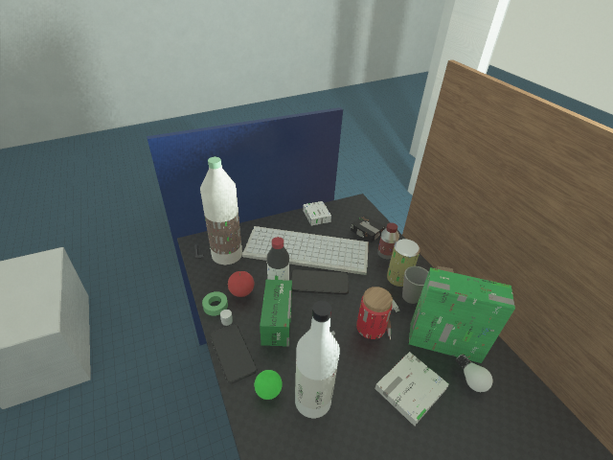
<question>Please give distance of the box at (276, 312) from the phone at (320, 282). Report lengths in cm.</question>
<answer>20.3</answer>
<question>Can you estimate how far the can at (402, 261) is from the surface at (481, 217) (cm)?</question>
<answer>41.5</answer>
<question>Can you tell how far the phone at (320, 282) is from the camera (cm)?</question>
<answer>102.9</answer>
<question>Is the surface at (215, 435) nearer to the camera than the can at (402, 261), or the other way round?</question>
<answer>can at (402, 261)</answer>
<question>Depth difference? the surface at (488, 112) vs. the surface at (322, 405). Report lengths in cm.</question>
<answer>36.3</answer>
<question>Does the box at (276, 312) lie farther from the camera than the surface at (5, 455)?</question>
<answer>no</answer>
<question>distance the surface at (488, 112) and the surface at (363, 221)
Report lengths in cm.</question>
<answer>47.8</answer>
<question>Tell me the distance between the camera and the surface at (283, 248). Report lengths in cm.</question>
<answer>92.0</answer>
